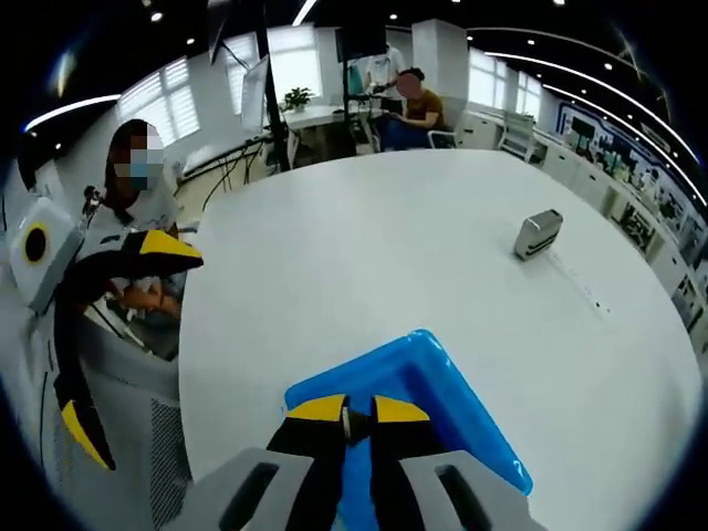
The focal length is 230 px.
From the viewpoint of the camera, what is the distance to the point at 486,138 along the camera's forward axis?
81.71 inches

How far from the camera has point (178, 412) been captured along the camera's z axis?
0.18m

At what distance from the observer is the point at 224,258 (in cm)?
33.4

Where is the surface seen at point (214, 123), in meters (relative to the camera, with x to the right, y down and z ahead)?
(-2.151, -2.408, 2.416)

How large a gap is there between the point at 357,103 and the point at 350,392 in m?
2.25

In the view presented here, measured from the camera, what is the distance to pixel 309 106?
2459 mm

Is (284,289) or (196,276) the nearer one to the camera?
(284,289)

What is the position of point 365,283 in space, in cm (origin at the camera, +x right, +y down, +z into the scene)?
(1.1, 0.1, 28.3)

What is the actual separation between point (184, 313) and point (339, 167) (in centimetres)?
49.2

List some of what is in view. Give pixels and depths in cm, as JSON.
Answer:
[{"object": "container", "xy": [443, 405], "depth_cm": 17.2}]

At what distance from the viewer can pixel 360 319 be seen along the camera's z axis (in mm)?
249

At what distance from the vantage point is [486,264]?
296 millimetres

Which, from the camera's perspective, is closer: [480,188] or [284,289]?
[284,289]

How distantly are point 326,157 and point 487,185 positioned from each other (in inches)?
79.00

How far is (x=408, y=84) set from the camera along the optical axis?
4.286ft

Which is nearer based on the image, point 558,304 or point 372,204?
point 558,304

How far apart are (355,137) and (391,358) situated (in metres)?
2.23

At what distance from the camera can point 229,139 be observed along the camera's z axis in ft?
1.81
